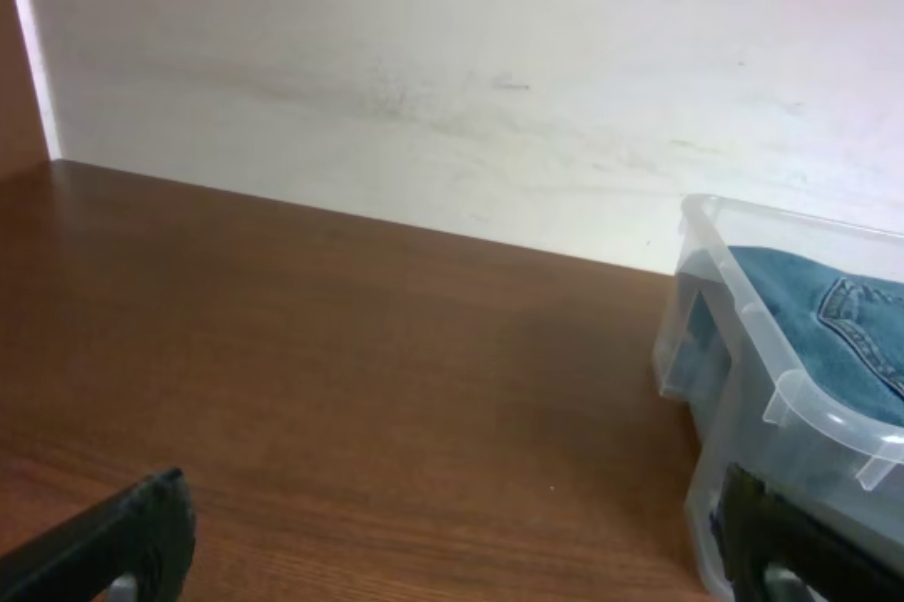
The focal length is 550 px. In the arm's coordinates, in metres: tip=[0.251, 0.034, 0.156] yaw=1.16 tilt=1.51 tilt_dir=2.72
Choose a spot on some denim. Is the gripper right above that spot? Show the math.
Denim: pixel (878, 326)
Spot straight below the gripper: below the picture
Offset right in the picture ≈ 0.259 m
Offset up in the picture ≈ 0.206 m
Picture right, in the arm's axes = (cos(yaw), sin(yaw)) = (cos(1.16), sin(1.16)) = (0.399, 0.917)
Picture up, in the arm's axes = (-sin(yaw), cos(yaw)) = (-0.917, 0.399)
Move = offset right × picture right + offset up × picture up = 0.259 × (0.399, 0.917) + 0.206 × (-0.917, 0.399) = (-0.086, 0.320) m
New position = tip + move = (0.251, 0.034) + (-0.086, 0.320) = (0.165, 0.354) m
Length of the move = √((-0.086)² + 0.320²) = 0.331 m
Lined up (within 0.02 m)? 0.331 ≥ 0.02, so no
